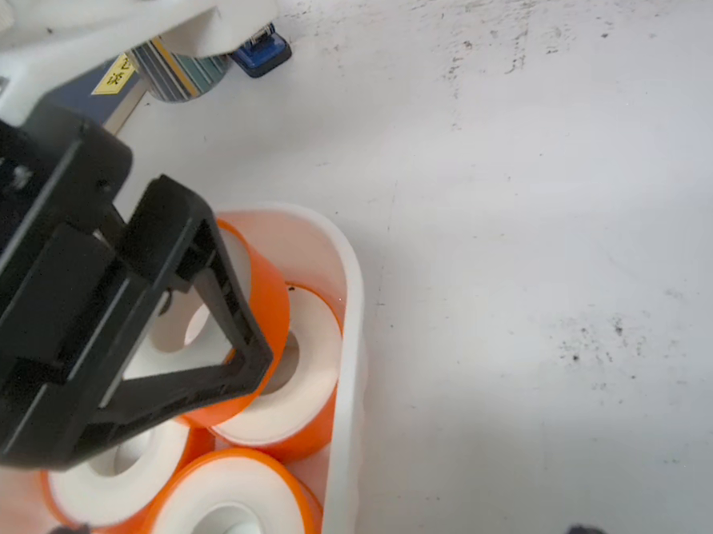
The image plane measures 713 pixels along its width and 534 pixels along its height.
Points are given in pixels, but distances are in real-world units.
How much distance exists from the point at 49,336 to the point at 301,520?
0.117 m

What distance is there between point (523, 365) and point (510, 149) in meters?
0.120

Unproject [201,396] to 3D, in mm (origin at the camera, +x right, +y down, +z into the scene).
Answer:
(-48, 37, 163)

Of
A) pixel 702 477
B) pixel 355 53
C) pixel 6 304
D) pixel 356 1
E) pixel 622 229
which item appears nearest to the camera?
pixel 6 304

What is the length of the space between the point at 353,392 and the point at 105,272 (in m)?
0.085

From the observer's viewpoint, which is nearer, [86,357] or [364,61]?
[86,357]

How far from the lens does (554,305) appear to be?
24.7 centimetres

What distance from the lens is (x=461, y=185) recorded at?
0.296 metres

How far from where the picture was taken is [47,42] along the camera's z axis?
12.3cm

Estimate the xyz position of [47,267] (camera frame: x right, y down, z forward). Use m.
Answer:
(-0.063, 0.000, 0.105)

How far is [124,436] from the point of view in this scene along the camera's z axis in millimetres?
131

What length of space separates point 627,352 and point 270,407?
147mm

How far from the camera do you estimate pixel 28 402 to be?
0.355 ft

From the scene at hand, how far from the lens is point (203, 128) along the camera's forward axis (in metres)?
0.376

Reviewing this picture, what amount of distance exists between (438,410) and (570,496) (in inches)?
2.17

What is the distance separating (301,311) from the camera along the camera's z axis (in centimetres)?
23.7

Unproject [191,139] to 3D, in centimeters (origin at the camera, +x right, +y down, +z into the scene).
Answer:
(-11.9, -8.5, 37.3)

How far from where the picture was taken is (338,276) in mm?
219

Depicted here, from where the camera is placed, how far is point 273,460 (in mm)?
204

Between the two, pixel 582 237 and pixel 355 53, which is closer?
pixel 582 237

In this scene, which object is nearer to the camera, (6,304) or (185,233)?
(6,304)

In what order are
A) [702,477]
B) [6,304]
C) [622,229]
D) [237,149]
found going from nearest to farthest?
[6,304] < [702,477] < [622,229] < [237,149]

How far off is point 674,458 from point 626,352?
0.132ft
